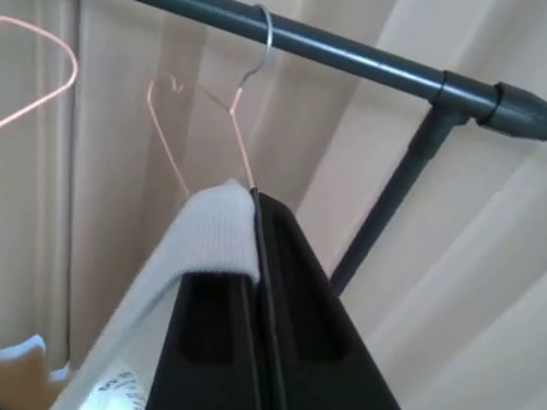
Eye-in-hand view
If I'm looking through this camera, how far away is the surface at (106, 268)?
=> It's 102.0 centimeters away.
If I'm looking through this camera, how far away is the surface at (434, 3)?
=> It's 61.2 centimeters away.
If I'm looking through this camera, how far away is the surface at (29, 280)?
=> It's 112.4 centimeters away.
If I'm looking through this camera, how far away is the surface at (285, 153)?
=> It's 77.5 centimeters away.
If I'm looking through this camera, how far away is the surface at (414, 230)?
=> It's 81.7 centimeters away.
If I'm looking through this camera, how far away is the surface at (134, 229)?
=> It's 96.6 centimeters away.
